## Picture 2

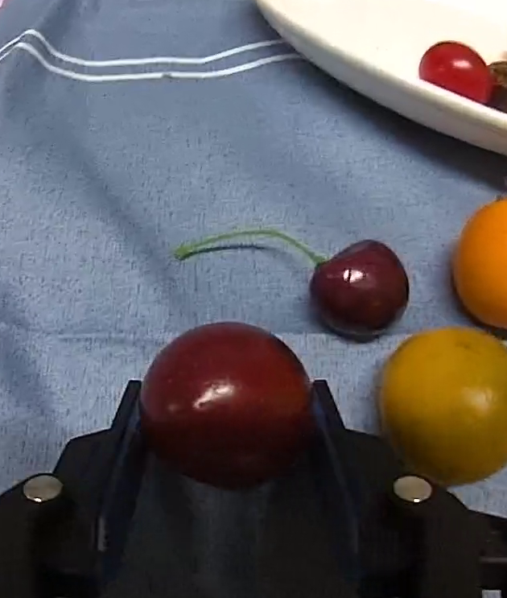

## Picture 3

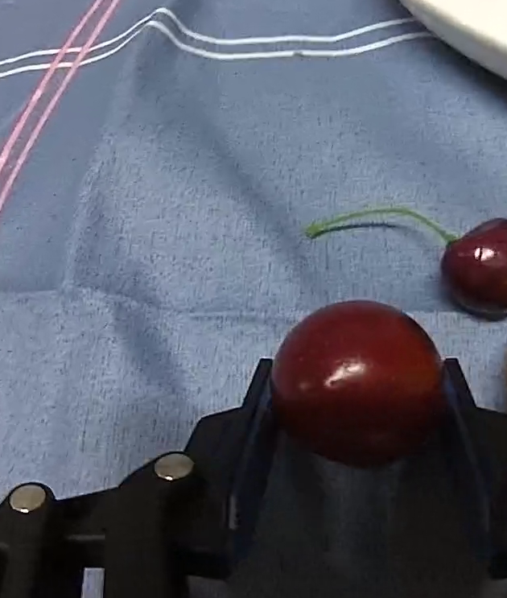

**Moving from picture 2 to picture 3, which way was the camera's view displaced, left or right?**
Left

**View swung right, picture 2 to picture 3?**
No

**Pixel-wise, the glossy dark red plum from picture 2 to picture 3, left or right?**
Right

